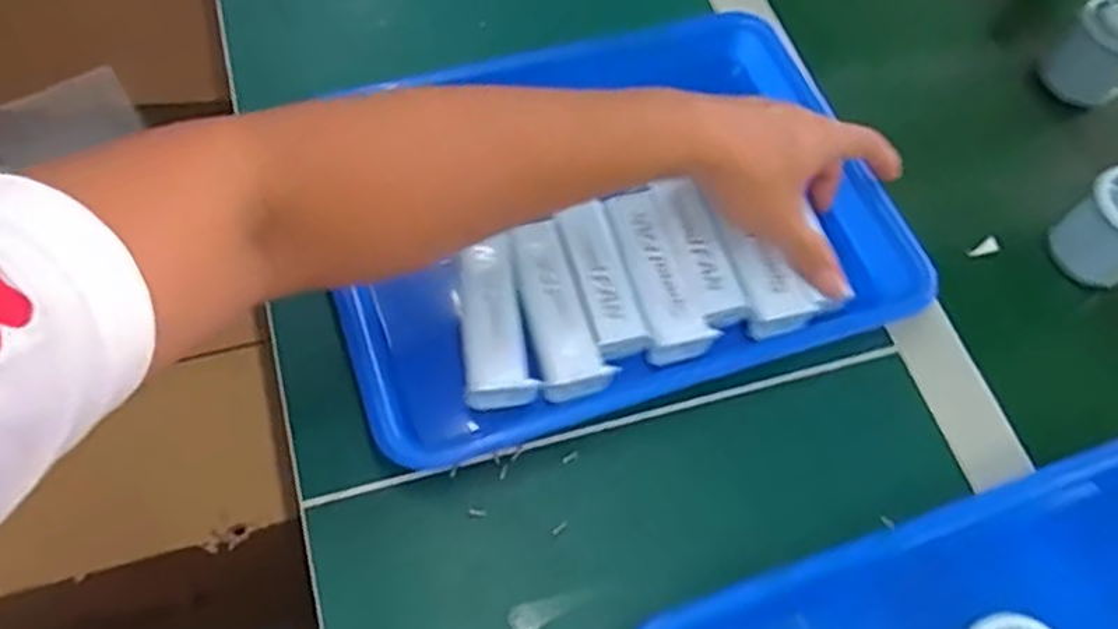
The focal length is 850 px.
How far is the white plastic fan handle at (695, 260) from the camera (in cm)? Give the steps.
Edge pixels: (666, 180), (729, 326)
Physical span: about 9.4 cm
Apparent span = sqrt((729 - 666)^2 + (326 - 180)^2) = 159 px
Distance = focal length * physical span / apparent span = 850 * 9.4 / 159 = 50.3 cm
